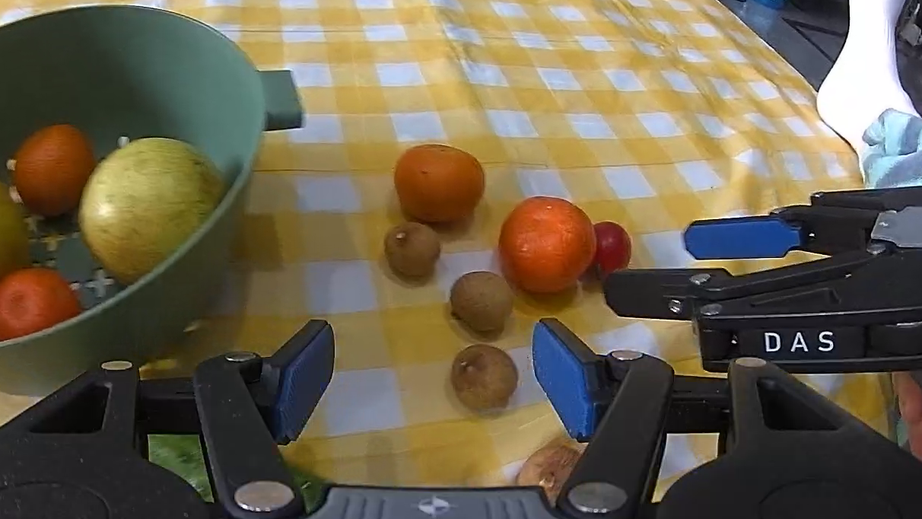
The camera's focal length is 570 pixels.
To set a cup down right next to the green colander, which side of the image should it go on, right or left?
left

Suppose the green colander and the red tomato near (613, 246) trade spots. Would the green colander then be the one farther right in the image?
yes

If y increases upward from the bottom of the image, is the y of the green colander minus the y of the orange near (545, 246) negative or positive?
positive

